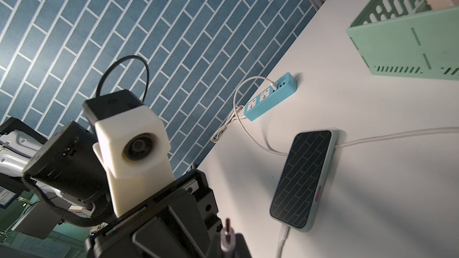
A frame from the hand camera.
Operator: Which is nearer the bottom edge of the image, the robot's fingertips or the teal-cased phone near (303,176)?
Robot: the robot's fingertips
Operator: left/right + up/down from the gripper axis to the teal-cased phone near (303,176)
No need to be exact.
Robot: 5 in right, then 3 in down
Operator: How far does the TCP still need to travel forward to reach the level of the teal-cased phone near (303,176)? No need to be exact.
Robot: 6 in
